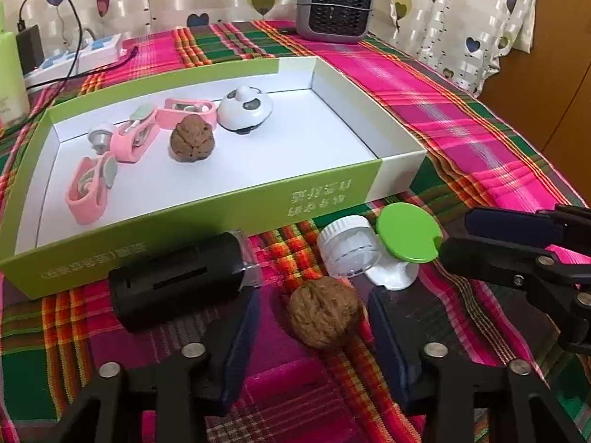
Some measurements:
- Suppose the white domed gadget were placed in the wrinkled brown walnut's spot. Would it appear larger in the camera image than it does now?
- yes
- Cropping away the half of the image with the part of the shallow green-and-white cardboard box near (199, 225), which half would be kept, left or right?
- right
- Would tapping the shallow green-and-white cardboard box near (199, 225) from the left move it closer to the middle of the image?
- yes
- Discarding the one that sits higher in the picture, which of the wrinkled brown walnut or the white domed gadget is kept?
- the wrinkled brown walnut
